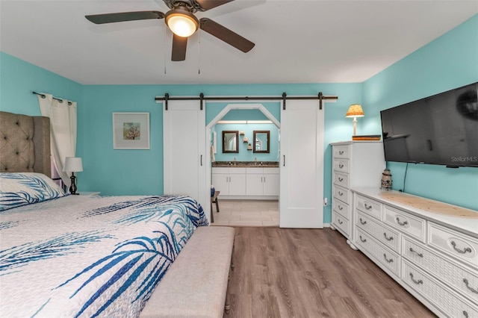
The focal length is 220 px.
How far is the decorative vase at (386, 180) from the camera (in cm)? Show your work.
Endpoints: (386, 168), (386, 189)
Physical size ≈ 25.6 cm
Size in the image = 189 - 168 = 21 px
Depth = focal length * physical size / size in the image = 220 * 25.6 / 21 = 268.2 cm
